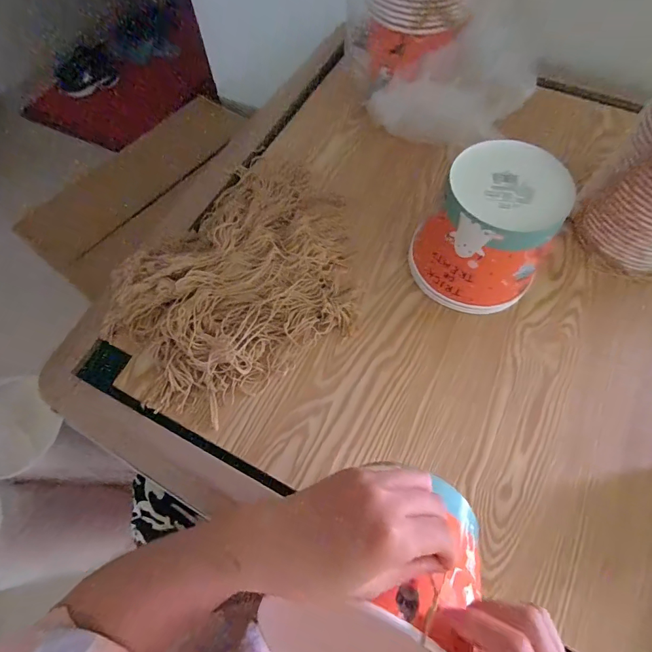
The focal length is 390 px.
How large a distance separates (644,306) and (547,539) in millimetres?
344

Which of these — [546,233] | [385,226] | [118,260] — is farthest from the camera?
[118,260]

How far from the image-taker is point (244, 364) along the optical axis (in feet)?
1.55

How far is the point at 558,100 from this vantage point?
0.67 meters

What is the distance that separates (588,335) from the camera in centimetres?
51.2

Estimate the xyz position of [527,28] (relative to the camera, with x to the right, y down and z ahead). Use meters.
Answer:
(0.315, -0.464, 0.609)

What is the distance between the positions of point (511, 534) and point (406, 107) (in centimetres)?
62.9

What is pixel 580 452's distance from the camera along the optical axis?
44.6 cm

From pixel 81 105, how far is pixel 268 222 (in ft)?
0.92

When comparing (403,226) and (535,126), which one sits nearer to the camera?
(403,226)

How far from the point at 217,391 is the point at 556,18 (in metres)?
0.76

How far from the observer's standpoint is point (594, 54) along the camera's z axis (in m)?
0.64

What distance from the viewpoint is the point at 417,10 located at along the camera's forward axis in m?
0.53

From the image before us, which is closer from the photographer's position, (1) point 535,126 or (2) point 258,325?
(2) point 258,325

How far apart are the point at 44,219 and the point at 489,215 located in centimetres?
58.1

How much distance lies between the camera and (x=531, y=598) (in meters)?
0.38

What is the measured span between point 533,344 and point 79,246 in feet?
2.23

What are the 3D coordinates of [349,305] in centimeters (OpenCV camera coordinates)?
(3.1, -2.7, 51.6)

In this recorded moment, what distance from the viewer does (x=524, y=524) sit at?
1.352 ft

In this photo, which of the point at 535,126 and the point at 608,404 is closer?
the point at 608,404

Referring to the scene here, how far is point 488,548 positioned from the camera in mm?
404

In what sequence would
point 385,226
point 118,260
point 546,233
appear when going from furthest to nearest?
1. point 118,260
2. point 385,226
3. point 546,233

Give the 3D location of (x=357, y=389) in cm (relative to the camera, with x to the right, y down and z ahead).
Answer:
(3.9, 7.7, 47.8)
